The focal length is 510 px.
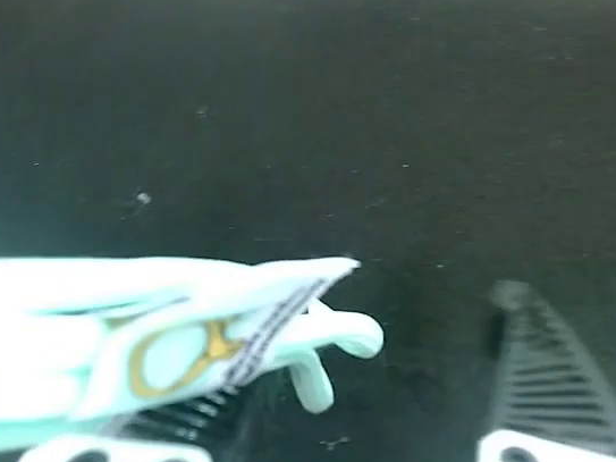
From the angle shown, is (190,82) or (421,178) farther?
(190,82)

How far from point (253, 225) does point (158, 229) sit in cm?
4.0

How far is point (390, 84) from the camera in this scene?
0.829 feet

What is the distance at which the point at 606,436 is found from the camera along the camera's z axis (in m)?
0.081

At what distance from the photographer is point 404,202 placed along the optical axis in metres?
0.211

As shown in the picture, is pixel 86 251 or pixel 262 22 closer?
pixel 86 251

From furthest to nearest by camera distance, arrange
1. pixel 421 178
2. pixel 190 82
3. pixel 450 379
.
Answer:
1. pixel 190 82
2. pixel 421 178
3. pixel 450 379

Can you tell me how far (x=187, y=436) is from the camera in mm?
89

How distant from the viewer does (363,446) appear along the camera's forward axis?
6.05 inches

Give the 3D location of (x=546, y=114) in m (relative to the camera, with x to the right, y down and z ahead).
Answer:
(0.108, -0.053, 0.225)

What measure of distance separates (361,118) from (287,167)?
0.044 m

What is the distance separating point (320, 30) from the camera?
0.283 m

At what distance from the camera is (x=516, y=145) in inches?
8.61

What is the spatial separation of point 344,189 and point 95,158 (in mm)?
122

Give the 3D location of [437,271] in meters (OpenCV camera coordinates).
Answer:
(0.048, 0.015, 0.189)

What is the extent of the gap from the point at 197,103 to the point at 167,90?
0.87 inches

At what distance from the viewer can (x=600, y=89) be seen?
0.227 metres

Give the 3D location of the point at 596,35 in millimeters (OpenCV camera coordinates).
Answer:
(140, -95, 241)

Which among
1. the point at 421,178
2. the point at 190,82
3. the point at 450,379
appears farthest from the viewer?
the point at 190,82

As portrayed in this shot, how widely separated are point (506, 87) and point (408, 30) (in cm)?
6.4

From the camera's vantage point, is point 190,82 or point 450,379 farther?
point 190,82

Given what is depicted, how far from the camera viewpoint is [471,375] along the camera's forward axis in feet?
0.528

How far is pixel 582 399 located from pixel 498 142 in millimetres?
153
